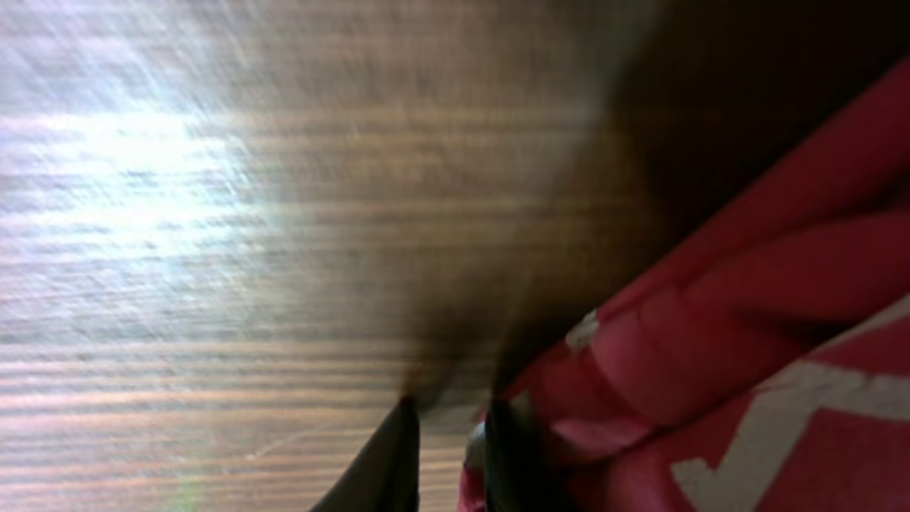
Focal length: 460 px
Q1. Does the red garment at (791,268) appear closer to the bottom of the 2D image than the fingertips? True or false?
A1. False

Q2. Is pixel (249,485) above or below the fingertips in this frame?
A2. Below

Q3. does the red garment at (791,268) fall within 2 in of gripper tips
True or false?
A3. False

